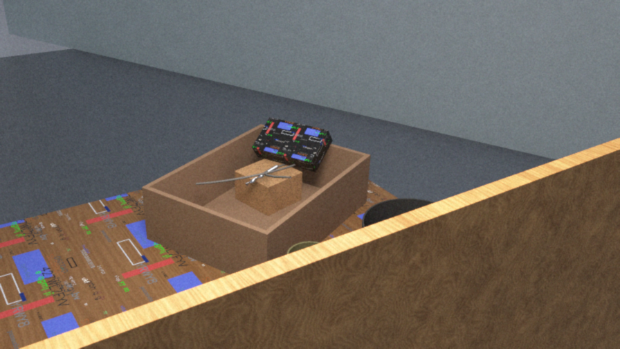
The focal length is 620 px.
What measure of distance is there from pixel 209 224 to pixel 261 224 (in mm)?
200

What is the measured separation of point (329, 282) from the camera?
531 mm

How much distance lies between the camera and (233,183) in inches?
58.16

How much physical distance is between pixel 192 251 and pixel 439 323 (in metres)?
0.663

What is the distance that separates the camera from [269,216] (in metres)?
1.369

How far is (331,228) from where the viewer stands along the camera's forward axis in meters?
1.318

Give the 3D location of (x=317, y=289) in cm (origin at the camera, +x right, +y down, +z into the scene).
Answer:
(0.6, 9.7, 52.5)

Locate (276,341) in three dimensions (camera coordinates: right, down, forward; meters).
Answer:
(-0.028, 0.139, 0.522)

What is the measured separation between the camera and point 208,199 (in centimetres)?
140.8

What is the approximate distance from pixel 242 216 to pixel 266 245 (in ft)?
0.912

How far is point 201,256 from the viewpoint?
120.6 cm

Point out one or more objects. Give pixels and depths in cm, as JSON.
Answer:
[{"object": "box", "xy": [268, 188], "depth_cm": 133.8}]

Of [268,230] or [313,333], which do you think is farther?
[268,230]

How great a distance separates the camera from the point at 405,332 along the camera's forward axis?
62.9 centimetres

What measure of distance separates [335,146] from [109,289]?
1.915 ft

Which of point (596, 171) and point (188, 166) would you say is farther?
point (188, 166)

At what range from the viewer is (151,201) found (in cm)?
122.3

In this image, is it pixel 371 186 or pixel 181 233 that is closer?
pixel 181 233
